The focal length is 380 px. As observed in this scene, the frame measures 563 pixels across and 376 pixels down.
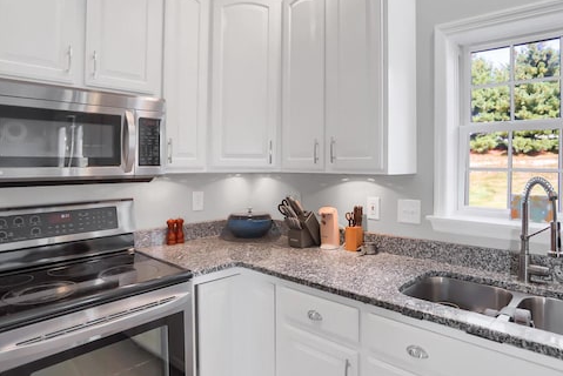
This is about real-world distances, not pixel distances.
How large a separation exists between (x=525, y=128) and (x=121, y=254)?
2.16m

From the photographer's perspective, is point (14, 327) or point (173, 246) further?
point (173, 246)

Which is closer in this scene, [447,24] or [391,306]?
[391,306]

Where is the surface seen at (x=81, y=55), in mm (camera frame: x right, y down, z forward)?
(-914, -610, 1756)

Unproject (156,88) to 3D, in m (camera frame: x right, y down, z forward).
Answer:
(-0.66, -0.53, 2.02)

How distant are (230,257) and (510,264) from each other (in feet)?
4.45

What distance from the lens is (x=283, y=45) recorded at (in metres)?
2.25

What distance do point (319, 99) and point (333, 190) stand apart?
64cm

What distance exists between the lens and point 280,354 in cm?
184

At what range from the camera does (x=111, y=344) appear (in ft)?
4.98

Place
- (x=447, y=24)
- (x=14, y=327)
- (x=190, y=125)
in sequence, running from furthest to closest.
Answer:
(x=190, y=125), (x=447, y=24), (x=14, y=327)

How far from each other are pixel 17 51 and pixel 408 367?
1970 mm

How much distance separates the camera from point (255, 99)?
229 cm

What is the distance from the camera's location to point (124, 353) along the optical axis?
5.14 feet

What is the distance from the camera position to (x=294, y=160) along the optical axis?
2.23 meters

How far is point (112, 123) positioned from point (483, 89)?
1.87 m

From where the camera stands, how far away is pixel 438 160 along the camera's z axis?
192cm

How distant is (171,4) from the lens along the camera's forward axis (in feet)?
6.66

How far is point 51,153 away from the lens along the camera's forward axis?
1.66m

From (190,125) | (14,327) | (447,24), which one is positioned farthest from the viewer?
(190,125)

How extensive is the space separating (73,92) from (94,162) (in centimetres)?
32

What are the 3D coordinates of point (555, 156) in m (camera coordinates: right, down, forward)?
(1.28, -0.15, 1.70)

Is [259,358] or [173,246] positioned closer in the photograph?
[259,358]
